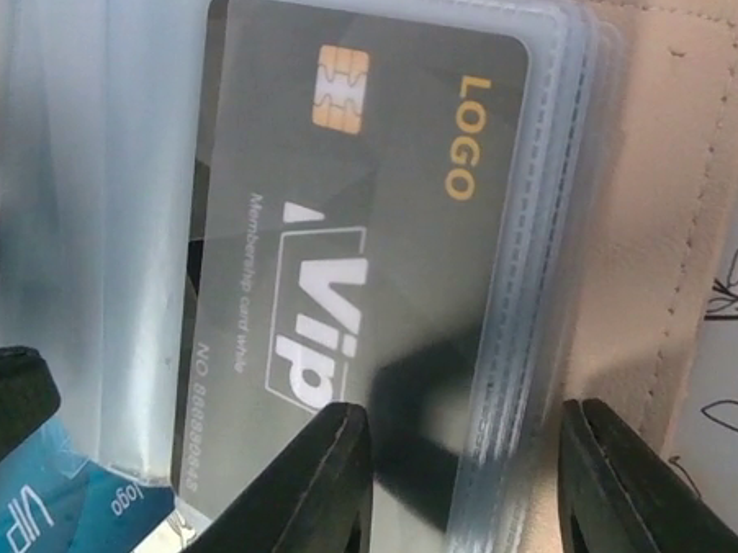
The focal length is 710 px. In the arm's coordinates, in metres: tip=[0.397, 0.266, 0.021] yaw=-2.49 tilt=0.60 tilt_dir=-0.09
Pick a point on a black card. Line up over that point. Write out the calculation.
Black card: at (367, 108)
Going straight down, the gripper lands at: (473, 439)
Gap right in the image ≈ -0.011 m
Gap up in the image ≈ 0.045 m
Image right, in the arm's axes = (cos(yaw), sin(yaw)) = (cos(-2.49), sin(-2.49)) = (-0.795, -0.606)
Image up, in the arm's axes = (-sin(yaw), cos(yaw)) = (0.606, -0.795)
Move = gap right · image right + gap up · image up = -0.011 · (-0.795, -0.606) + 0.045 · (0.606, -0.795) = (0.036, -0.029) m
Goal = tip + move = (0.397, 0.266) + (0.036, -0.029) = (0.433, 0.237) m
Length of the move = √(0.036² + (-0.029)²) = 0.046 m
Lined up to begin with (within 0.02 m)? 0.046 ≥ 0.02, so no
